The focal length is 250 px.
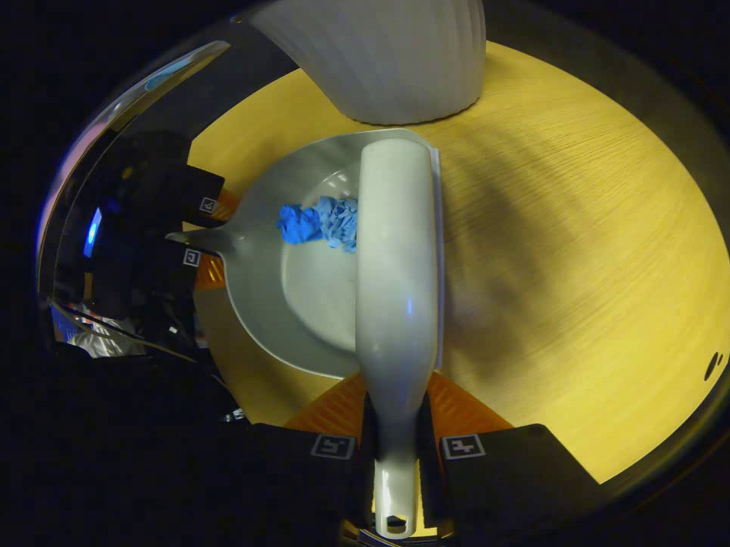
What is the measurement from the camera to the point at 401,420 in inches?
3.48

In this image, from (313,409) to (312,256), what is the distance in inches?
5.21

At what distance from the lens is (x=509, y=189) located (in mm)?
144

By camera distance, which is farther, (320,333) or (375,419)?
(320,333)

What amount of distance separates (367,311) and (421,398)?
0.052 metres

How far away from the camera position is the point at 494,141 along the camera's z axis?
0.147 metres

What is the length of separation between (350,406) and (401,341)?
46 millimetres

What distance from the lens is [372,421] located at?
87mm

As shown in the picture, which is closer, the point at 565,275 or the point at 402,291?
the point at 402,291

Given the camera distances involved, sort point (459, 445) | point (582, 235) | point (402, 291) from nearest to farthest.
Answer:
point (459, 445) < point (402, 291) < point (582, 235)

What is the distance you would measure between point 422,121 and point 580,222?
6.30 inches

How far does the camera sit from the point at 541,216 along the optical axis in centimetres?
13.5

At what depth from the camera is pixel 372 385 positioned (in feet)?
0.307

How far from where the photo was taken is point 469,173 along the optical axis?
15.4 centimetres

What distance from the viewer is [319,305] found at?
18.9 centimetres

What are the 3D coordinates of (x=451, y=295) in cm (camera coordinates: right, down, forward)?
(5.9, 1.7, 15.7)

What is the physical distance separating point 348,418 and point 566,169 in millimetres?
240

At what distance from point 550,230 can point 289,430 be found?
7.84 inches

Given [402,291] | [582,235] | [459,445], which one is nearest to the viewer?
[459,445]

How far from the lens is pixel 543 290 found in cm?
13.4

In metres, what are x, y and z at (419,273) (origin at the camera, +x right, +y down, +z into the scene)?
(0.021, 0.000, 0.091)

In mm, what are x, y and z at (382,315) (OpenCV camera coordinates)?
(7, 18, 91)

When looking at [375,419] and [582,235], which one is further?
[582,235]
